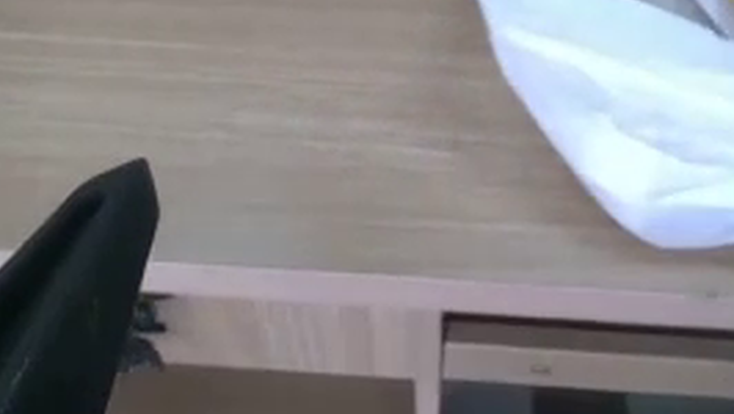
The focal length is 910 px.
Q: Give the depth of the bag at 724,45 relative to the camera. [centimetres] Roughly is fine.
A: 36
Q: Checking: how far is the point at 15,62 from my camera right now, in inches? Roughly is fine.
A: 19
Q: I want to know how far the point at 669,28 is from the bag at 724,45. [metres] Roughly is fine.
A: 0.02
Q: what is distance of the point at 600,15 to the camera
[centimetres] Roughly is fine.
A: 37
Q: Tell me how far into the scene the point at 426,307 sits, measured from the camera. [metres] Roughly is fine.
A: 0.41
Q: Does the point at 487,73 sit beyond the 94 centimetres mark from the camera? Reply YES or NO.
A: NO
